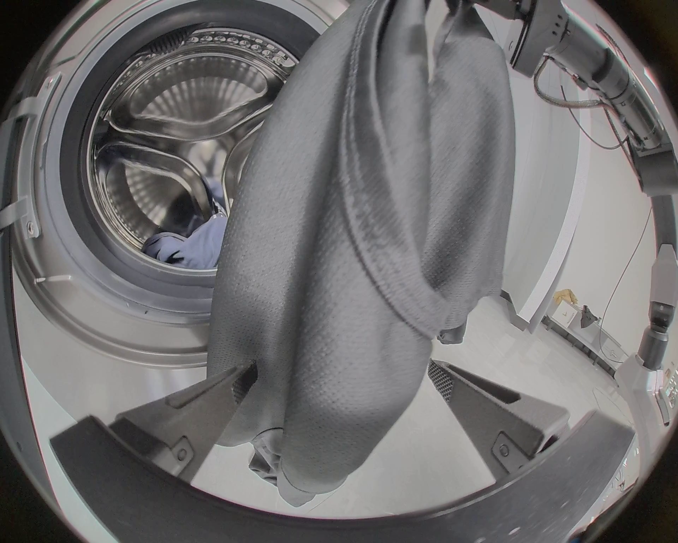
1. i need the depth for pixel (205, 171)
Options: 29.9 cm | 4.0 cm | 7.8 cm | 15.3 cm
29.9 cm
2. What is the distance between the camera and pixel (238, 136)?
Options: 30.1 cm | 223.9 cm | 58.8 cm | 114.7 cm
30.1 cm
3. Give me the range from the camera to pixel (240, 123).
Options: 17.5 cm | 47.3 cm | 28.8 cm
28.8 cm
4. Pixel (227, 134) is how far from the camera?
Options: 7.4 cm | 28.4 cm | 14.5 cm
28.4 cm
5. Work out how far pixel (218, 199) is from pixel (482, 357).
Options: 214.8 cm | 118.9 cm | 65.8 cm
118.9 cm
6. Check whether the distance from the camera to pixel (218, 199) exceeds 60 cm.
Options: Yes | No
No
